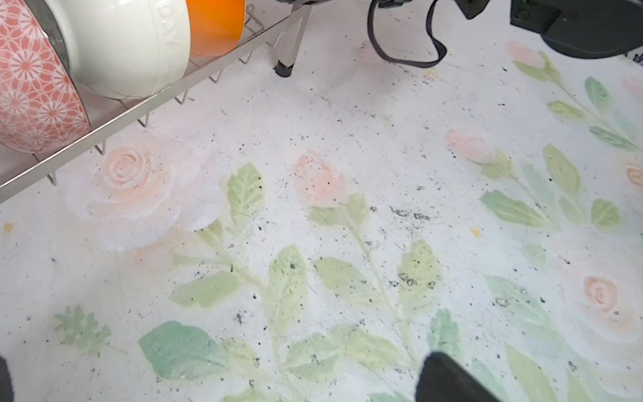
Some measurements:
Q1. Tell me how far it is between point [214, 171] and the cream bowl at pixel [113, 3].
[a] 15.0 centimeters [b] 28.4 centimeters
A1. a

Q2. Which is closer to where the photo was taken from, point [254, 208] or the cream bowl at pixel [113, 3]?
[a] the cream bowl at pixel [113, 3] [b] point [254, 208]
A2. a

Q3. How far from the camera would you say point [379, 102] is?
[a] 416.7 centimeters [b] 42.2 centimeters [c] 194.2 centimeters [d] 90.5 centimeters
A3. b

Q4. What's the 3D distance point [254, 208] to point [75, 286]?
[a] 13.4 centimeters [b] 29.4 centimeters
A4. a

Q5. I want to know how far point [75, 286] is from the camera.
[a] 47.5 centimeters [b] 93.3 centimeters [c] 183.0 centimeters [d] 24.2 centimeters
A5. d

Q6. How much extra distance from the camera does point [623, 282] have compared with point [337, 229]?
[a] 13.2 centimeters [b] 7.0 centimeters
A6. b

